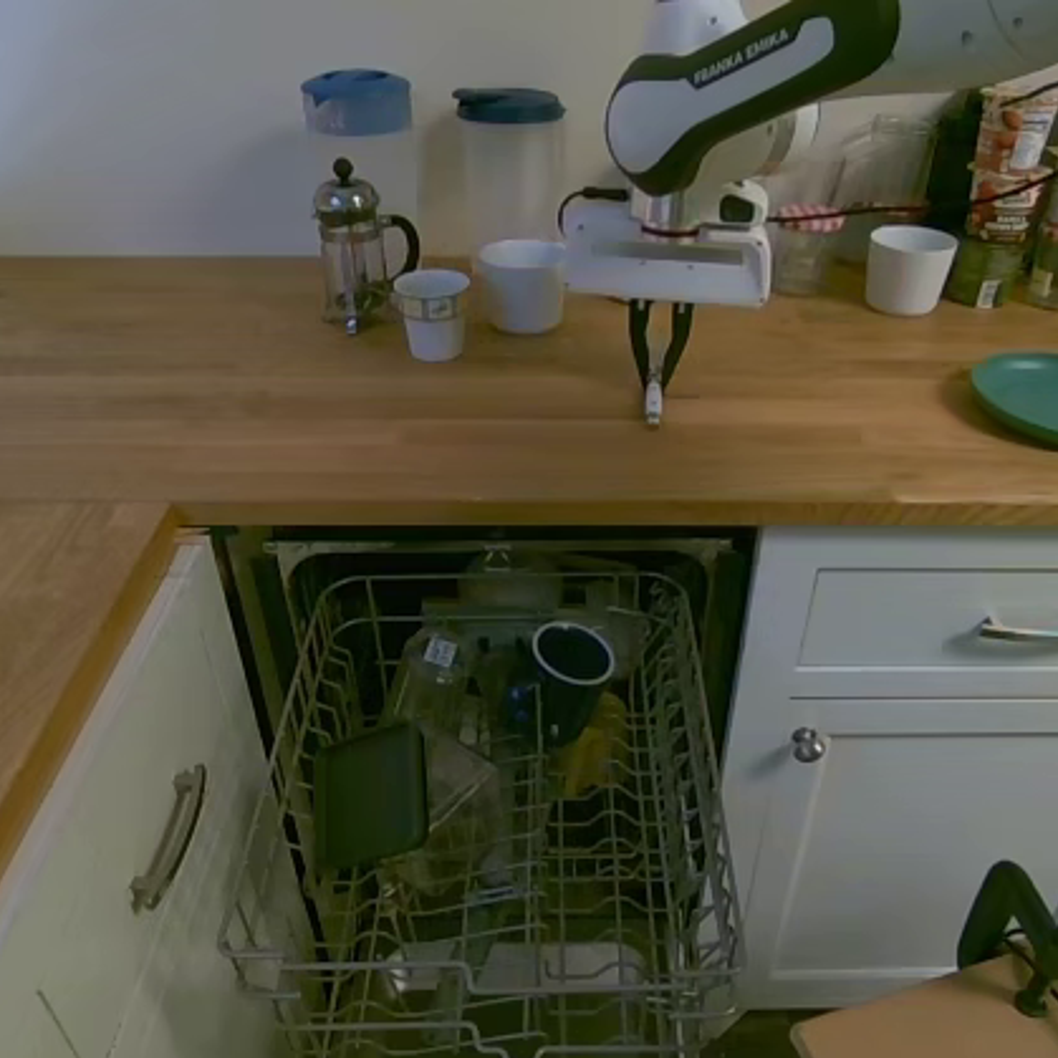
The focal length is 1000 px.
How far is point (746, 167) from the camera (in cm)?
79.3
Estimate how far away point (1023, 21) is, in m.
0.571
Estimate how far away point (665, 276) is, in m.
0.951
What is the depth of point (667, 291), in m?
0.959
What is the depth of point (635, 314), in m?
0.985
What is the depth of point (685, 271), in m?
0.945
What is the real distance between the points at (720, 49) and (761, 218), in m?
0.224
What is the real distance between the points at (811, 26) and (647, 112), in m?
0.141
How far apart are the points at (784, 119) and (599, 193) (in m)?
0.204
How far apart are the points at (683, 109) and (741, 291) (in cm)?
25.0
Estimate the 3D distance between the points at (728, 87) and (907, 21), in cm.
12.5
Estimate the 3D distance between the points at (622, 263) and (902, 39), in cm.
37.1
